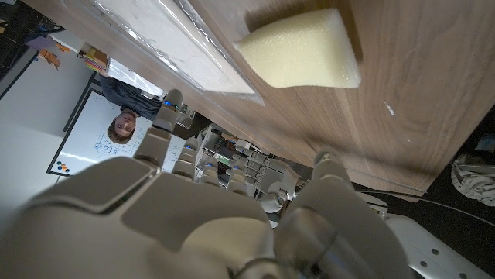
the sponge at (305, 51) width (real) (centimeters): 6.1
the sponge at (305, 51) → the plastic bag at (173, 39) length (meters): 0.203
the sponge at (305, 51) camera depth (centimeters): 13.8
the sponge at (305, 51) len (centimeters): 9.5
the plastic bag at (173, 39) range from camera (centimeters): 25.1
